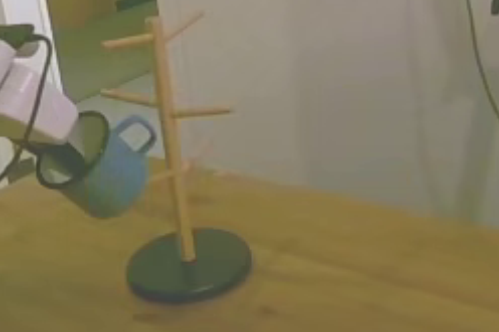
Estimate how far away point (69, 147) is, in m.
0.806
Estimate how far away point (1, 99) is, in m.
0.671
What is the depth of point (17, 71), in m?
0.683
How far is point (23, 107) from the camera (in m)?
0.673
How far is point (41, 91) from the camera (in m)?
0.684
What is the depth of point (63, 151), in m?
0.800
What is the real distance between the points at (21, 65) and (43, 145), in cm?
12.1
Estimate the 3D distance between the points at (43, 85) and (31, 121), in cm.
3.3
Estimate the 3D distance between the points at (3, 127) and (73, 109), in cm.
7.9
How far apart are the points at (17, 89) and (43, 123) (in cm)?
3.7
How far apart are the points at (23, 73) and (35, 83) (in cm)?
1.3
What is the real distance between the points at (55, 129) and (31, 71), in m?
0.055
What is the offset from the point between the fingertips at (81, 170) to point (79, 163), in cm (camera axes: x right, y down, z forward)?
0.0, -0.8, -1.2
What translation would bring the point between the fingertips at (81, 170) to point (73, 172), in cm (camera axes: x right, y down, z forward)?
-0.5, -0.1, -1.9
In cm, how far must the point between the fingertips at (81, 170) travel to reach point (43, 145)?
7.1
